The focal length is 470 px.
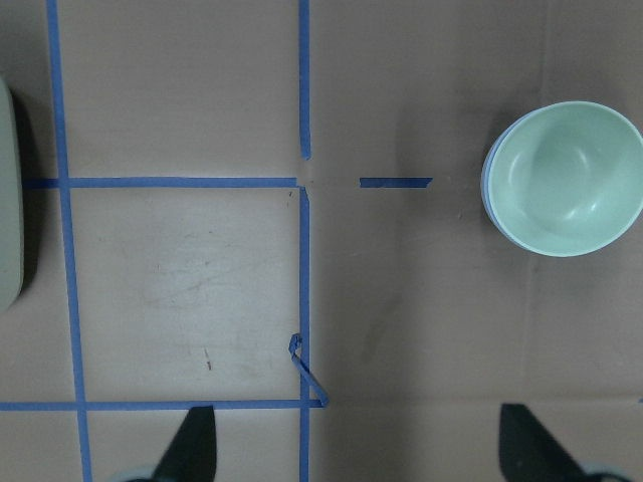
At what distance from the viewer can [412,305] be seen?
483 mm

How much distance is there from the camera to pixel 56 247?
0.46 meters

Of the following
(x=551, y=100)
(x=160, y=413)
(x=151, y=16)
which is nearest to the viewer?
(x=151, y=16)

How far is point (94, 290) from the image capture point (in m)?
0.47

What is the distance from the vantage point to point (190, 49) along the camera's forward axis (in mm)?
427

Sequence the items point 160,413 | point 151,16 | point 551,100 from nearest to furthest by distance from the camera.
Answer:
point 151,16 → point 551,100 → point 160,413

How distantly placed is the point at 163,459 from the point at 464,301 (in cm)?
41.6

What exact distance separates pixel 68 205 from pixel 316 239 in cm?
24.1

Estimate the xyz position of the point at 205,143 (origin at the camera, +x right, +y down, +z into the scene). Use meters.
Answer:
(-0.118, -0.092, 0.446)

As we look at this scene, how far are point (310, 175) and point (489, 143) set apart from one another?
177mm

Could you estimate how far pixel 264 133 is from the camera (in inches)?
17.54

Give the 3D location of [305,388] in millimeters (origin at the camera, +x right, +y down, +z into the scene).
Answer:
(-25, 155, 490)

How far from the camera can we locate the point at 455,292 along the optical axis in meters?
0.48

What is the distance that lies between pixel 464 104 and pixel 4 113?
0.41 m

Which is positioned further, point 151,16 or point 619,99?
point 619,99

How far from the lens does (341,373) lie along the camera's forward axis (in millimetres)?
492

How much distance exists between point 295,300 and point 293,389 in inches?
3.80

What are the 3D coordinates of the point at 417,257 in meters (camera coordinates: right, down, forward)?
(0.089, 0.018, 0.475)

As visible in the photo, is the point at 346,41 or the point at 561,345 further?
the point at 561,345

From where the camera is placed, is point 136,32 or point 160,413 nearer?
point 136,32

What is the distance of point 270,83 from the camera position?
436mm

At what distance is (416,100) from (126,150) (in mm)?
279

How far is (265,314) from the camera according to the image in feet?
1.57
